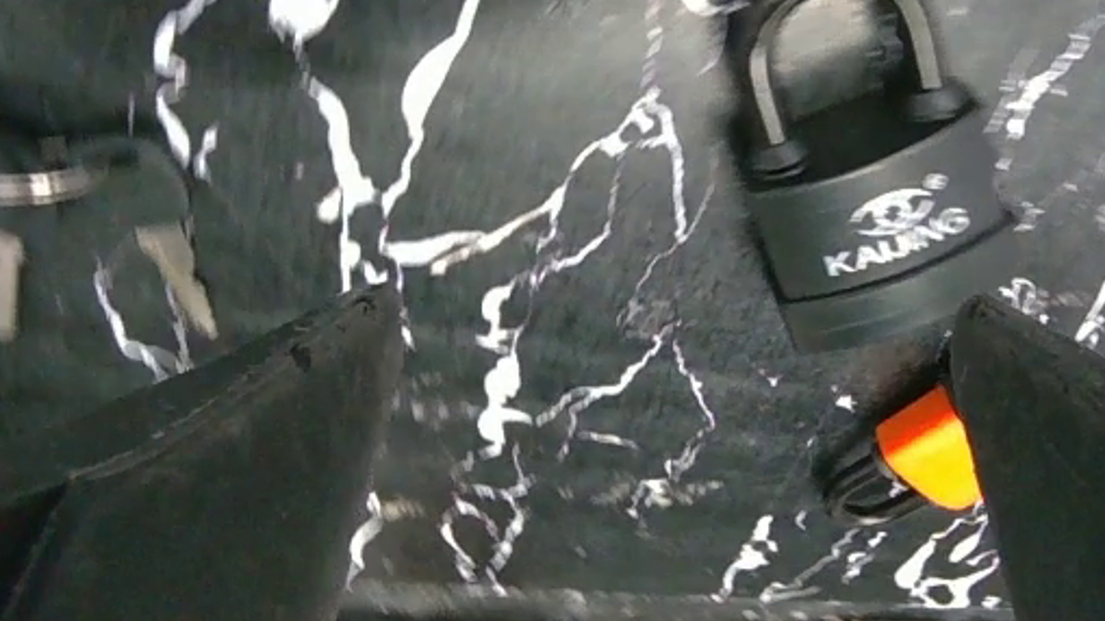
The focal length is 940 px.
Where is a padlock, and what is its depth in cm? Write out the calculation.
Position in the image: (878, 216)
Edge pixels: (740, 175), (981, 108)
Size in pixels = √((981 − 740)² + (175 − 108)²) = 250 px
Real size ≈ 5.3 cm
Distance from the camera = focal length × real size ÷ size in pixels = 940 × 5.3 ÷ 250 = 19.9 cm
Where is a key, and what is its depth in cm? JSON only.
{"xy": [137, 205], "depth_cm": 18.8}
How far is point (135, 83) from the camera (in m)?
0.179
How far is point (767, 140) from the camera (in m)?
0.199
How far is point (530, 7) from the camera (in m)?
0.185
